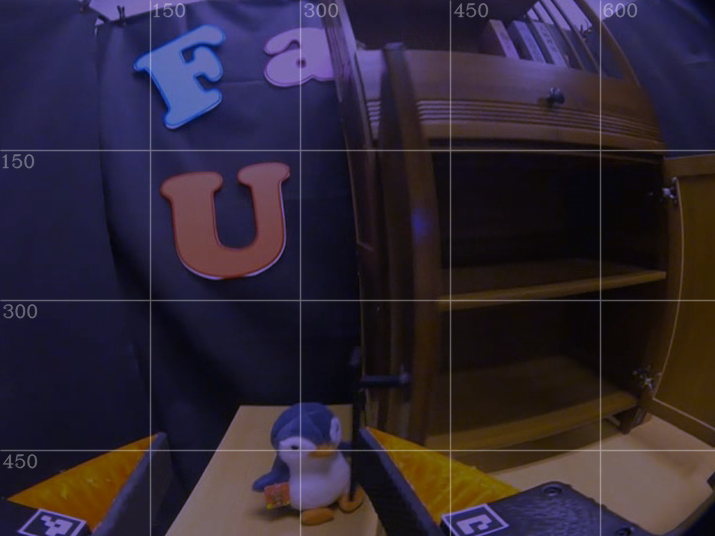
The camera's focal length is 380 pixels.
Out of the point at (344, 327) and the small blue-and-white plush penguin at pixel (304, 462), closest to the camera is the small blue-and-white plush penguin at pixel (304, 462).
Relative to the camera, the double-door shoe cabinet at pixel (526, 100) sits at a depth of 41 cm.
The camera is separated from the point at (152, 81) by 72 cm.
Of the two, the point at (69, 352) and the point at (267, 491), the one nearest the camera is the point at (267, 491).
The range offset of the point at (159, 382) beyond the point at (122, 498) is 74 cm.
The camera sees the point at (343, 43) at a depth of 39 cm.
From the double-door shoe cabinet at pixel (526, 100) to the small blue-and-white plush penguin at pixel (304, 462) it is 62 cm.
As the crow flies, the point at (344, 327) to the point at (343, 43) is 68 cm.
